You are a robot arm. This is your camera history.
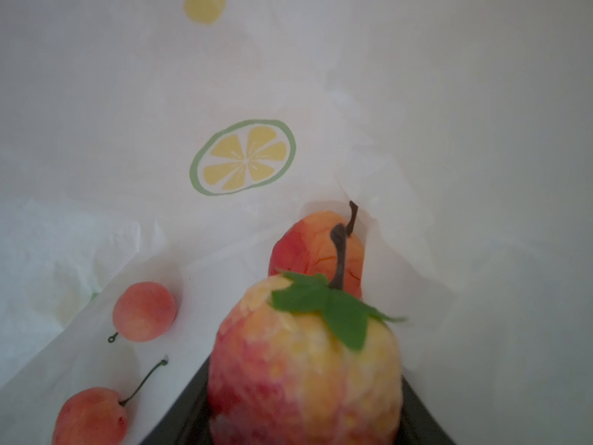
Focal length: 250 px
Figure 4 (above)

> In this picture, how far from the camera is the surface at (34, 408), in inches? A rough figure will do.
9 in
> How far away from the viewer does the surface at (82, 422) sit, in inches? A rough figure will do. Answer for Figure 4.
7 in
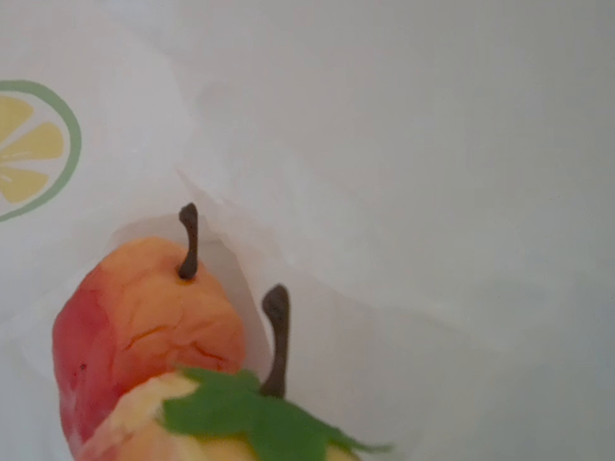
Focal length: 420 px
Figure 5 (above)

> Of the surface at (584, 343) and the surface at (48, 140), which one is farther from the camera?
The surface at (48, 140)
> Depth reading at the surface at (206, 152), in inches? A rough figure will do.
7 in
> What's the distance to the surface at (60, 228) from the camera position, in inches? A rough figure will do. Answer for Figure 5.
6 in
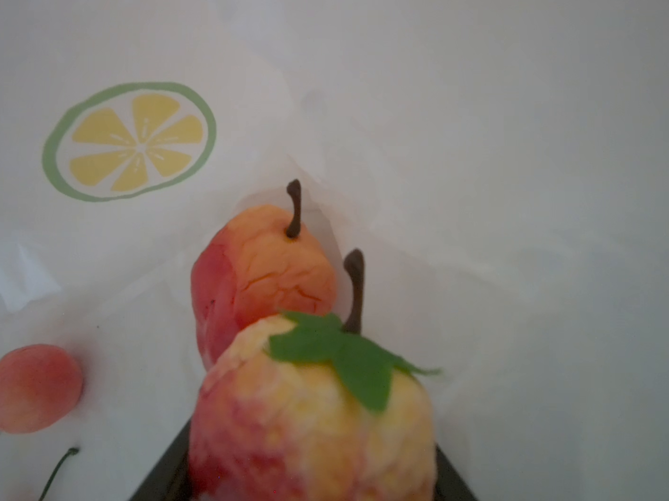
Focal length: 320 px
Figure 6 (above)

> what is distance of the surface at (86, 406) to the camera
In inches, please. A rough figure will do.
6 in
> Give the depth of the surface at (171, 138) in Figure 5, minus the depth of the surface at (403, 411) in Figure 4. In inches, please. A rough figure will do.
4 in
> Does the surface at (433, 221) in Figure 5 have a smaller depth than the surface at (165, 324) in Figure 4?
Yes
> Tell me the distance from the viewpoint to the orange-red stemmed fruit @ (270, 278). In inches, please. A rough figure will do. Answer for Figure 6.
4 in
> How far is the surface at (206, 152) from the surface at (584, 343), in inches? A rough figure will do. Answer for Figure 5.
5 in
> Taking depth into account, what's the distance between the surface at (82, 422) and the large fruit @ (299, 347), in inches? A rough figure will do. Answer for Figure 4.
8 in
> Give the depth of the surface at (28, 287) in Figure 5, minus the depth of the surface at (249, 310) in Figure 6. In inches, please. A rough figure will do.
2 in
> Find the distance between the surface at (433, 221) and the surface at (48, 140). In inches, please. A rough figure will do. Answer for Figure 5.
6 in
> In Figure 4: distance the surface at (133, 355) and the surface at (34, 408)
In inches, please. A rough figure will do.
5 in
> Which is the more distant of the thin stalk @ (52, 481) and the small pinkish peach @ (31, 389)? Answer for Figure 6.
The thin stalk
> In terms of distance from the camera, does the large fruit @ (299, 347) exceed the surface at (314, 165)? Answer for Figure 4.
No
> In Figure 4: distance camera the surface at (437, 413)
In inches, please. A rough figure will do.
5 in
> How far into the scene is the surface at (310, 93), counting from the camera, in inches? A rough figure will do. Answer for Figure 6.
7 in
